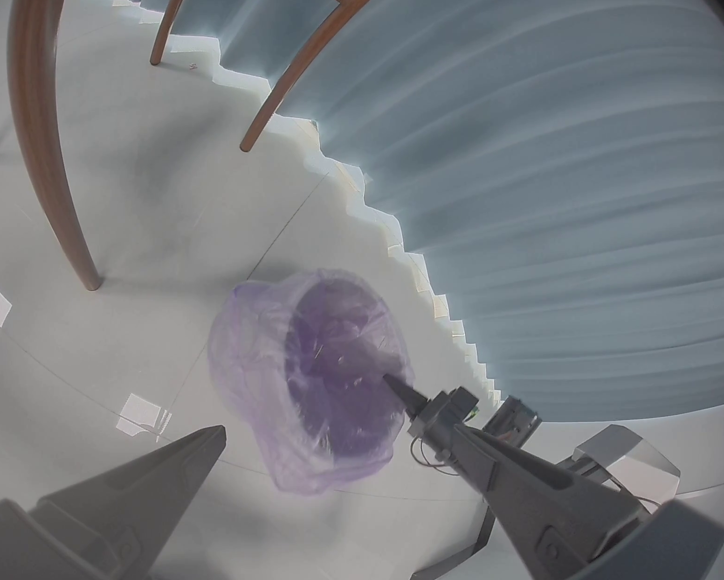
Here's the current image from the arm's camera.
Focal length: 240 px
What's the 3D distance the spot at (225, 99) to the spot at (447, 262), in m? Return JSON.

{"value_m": 0.855}

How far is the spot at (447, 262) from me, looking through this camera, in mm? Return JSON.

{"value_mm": 883}

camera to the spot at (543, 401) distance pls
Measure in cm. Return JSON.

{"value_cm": 130.8}

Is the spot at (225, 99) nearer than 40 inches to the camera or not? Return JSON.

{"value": true}

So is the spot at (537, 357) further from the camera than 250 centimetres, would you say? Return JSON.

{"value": false}

